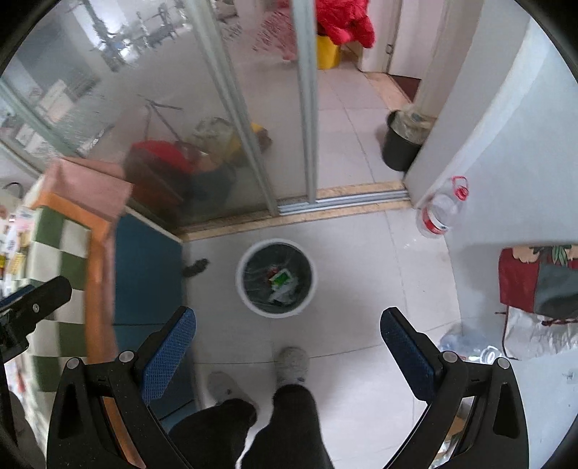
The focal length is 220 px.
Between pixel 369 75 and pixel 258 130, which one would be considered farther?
pixel 369 75

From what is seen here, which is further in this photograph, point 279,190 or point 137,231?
point 279,190

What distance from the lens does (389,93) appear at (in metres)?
1.266

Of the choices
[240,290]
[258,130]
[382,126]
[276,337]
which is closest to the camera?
[258,130]

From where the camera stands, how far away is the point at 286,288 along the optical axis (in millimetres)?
789

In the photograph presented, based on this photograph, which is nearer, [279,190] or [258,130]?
[258,130]

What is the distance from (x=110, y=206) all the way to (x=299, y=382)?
0.833 metres

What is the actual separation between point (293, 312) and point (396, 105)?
1.529 m

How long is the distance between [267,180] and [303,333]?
0.596 m

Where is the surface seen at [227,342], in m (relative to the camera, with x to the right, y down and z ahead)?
(-0.254, 0.408, 0.842)

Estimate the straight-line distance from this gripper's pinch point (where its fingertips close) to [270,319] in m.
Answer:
0.787

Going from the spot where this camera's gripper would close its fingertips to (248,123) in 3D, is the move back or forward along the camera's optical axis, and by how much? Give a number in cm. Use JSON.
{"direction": "forward", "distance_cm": 34.9}

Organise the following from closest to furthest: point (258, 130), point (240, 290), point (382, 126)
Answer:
point (258, 130)
point (240, 290)
point (382, 126)

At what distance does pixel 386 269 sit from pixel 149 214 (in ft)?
3.497

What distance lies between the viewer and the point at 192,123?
1.465ft

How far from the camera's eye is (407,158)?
910 mm

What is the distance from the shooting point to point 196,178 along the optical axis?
0.674 m

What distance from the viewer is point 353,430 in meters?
0.684

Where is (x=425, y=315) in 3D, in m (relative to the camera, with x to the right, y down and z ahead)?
(0.617, 0.314, 0.825)

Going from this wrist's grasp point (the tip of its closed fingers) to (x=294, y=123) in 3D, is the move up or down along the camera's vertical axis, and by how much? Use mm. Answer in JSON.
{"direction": "up", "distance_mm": 365}

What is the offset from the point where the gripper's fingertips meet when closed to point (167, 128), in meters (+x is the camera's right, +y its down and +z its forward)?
(-0.301, -0.327, 0.310)

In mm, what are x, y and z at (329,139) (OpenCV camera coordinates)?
(233, -588, 1131)

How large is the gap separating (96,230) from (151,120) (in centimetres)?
29.5

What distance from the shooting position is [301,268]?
0.768m

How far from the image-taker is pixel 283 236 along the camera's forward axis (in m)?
0.975

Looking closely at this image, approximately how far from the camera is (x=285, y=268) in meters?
0.821

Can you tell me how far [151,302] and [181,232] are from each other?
47.4cm
